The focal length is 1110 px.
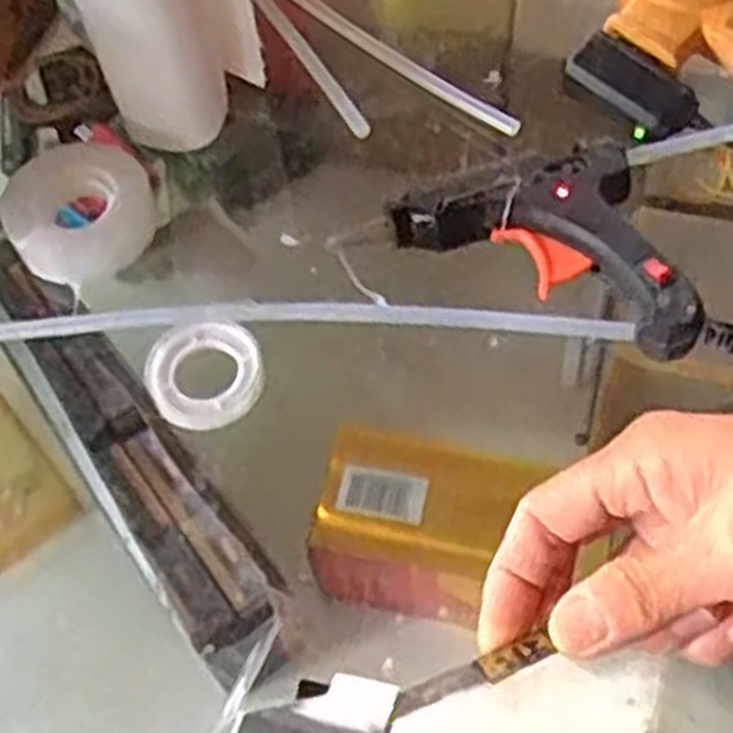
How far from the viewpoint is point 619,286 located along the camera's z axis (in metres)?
0.403

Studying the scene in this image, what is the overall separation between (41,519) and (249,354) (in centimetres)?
28.1

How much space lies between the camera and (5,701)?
24.43 inches

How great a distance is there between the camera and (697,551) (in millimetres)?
292

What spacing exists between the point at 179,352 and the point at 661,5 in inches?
9.93

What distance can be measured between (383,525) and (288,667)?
0.109 metres

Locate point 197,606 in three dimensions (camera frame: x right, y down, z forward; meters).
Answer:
(-0.079, 0.113, 0.536)

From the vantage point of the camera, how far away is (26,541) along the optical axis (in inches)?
25.23

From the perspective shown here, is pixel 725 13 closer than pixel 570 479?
No

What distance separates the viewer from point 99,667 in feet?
2.055

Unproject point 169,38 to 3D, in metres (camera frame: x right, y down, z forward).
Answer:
(-0.075, -0.125, 0.422)

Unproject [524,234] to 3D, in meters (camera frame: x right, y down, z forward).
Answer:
(0.061, -0.051, 0.423)

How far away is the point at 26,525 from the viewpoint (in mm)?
644

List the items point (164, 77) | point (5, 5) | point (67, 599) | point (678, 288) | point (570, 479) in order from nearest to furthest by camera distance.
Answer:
point (570, 479)
point (678, 288)
point (164, 77)
point (5, 5)
point (67, 599)

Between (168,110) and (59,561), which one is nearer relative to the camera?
(168,110)

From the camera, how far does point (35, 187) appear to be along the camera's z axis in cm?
44.5

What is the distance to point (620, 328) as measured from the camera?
1.356ft

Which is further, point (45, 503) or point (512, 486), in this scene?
point (45, 503)

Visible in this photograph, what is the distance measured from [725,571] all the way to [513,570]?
2.57 inches

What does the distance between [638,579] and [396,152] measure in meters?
0.493

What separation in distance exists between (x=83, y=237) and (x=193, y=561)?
183 millimetres

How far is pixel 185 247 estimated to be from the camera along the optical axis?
725 mm

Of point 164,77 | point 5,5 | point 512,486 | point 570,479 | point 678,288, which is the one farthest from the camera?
point 512,486
